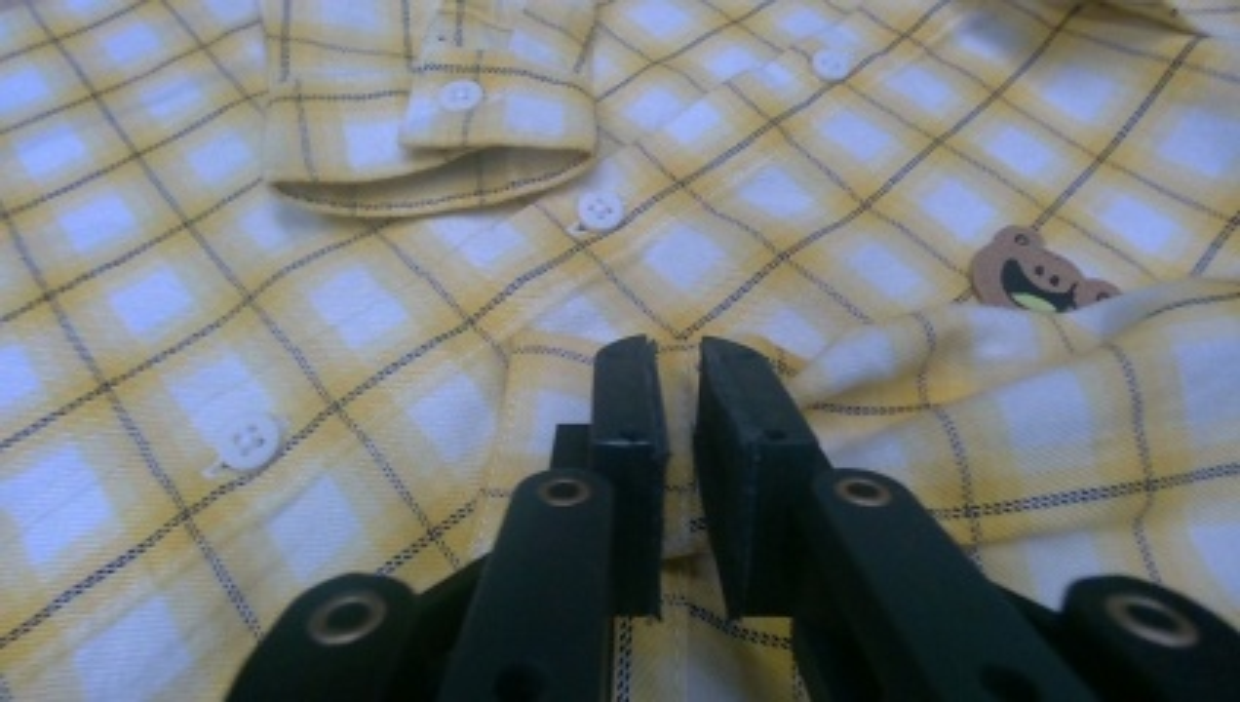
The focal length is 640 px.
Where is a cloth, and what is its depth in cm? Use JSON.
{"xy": [302, 250], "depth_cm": 13.7}
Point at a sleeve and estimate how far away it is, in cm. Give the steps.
Pixel: (431, 95)
Opposite edges: (270, 108), (592, 108)
Apparent size = 592 - 270 = 322 px
Physical size ≈ 7.4 cm
Depth = focal length × physical size / apparent size = 640 × 7.4 / 322 = 14.7 cm
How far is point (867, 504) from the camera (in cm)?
6.7
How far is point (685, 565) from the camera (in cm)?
8.8
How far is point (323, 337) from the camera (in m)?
0.127
